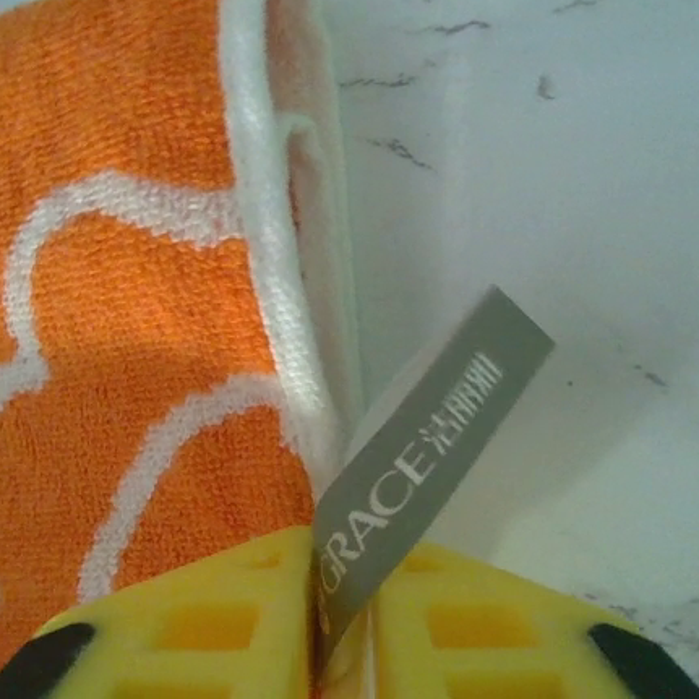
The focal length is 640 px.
> Distance of the grey sewn-in label at (430, 448) from the gripper fingertips?
Approximately 0.029 m.
